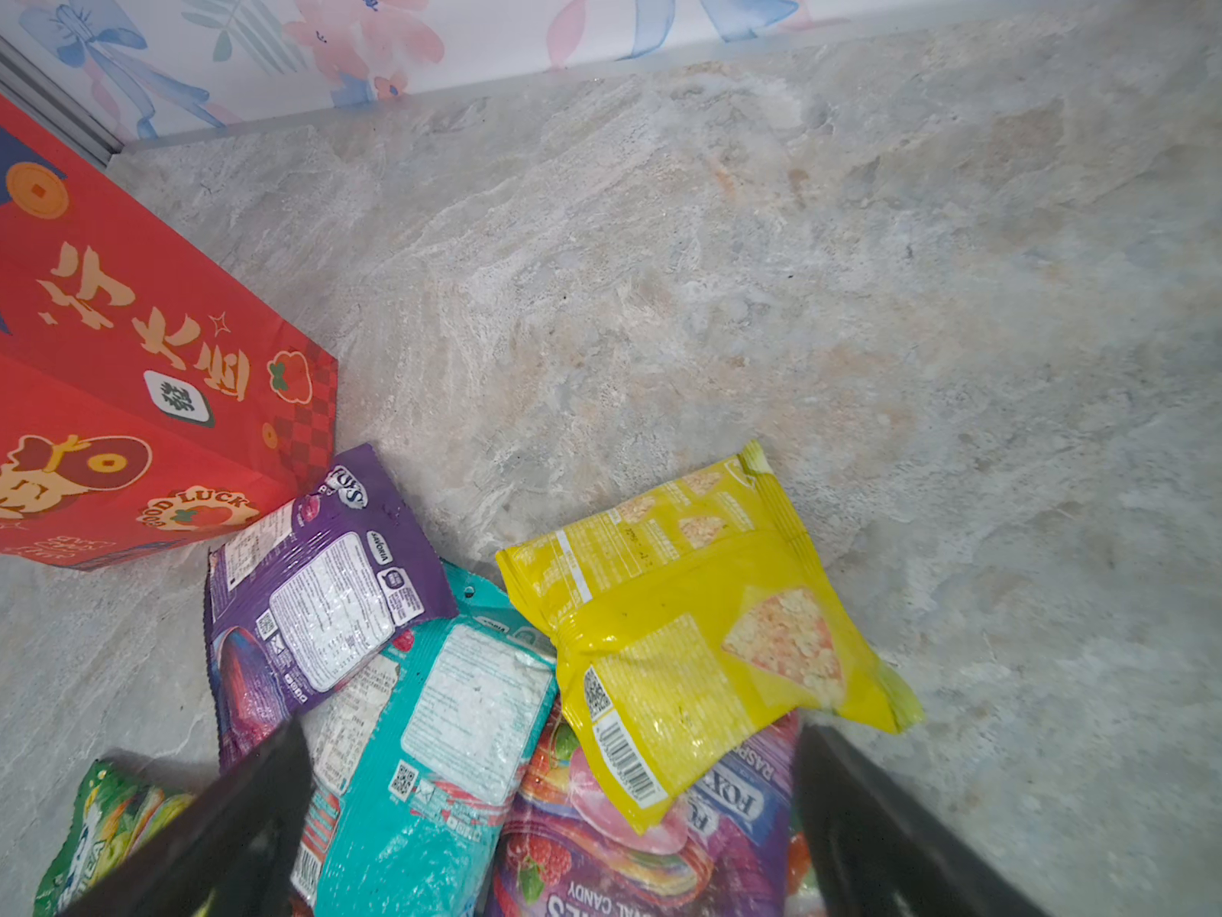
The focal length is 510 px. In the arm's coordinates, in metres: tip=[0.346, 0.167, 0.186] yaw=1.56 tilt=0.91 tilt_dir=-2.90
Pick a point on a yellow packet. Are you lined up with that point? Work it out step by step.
Yellow packet: at (694, 628)
Going straight down, the gripper lands at: (635, 722)
Offset right in the picture ≈ 0.024 m
Offset up in the picture ≈ 0.030 m
Picture right, in the arm's axes = (cos(yaw), sin(yaw)) = (cos(1.56), sin(1.56)) = (0.011, 1.000)
Picture up, in the arm's axes = (-sin(yaw), cos(yaw)) = (-1.000, 0.011)
Move = offset right * picture right + offset up * picture up = 0.024 * (0.011, 1.000) + 0.030 * (-1.000, 0.011) = (-0.030, 0.024) m
New position = tip + move = (0.346, 0.167) + (-0.030, 0.024) = (0.316, 0.191) m
Distance to move = sqrt((-0.030)^2 + 0.024^2) = 0.038 m
Lined up (within 0.02 m)? 0.038 >= 0.02, so no
